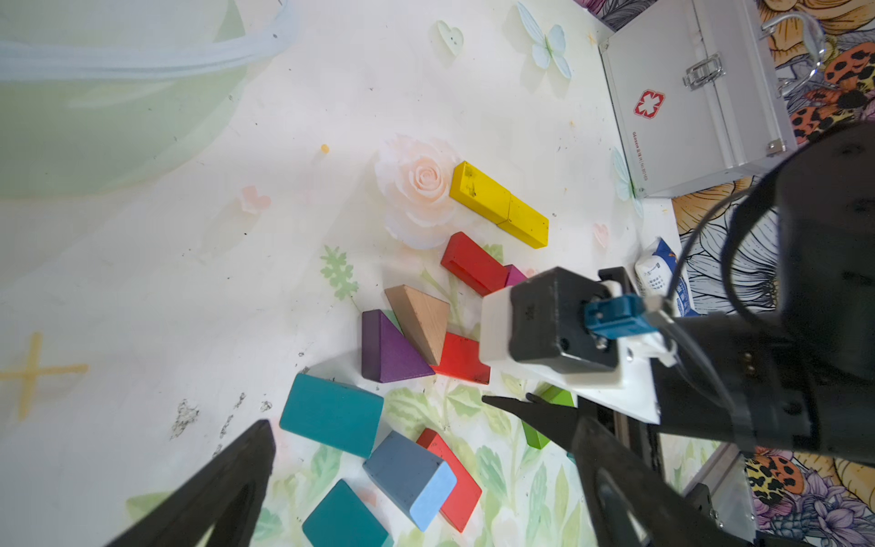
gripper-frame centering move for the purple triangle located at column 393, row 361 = 22 mm to the left, then 48 mm down.
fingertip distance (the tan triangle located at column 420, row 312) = 115 mm.
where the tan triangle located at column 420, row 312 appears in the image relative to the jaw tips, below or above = Above.
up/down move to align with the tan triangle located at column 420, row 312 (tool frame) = 33 mm down.
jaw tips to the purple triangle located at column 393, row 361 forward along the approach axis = 82 mm.
